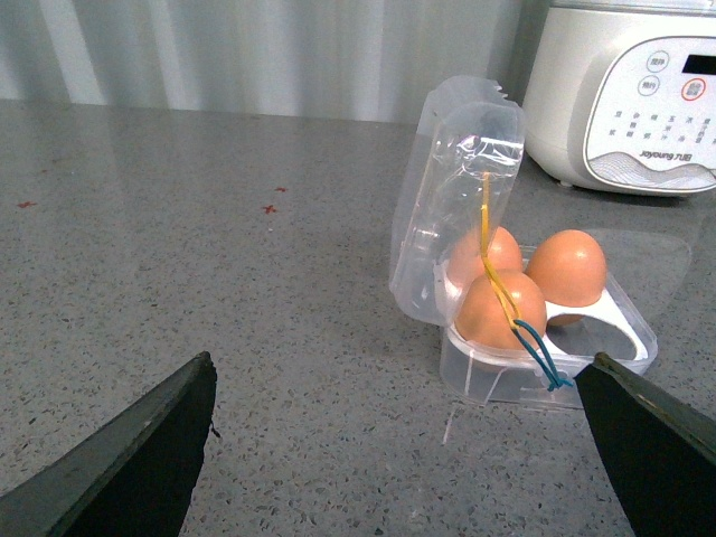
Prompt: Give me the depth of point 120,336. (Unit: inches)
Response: 9.9 in

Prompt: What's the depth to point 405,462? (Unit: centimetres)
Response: 19.2 cm

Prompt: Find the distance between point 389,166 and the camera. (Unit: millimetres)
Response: 527 mm

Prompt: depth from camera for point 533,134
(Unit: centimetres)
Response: 50.0 cm

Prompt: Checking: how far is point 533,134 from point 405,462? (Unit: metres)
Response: 0.429 m

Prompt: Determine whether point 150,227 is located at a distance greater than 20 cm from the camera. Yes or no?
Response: Yes

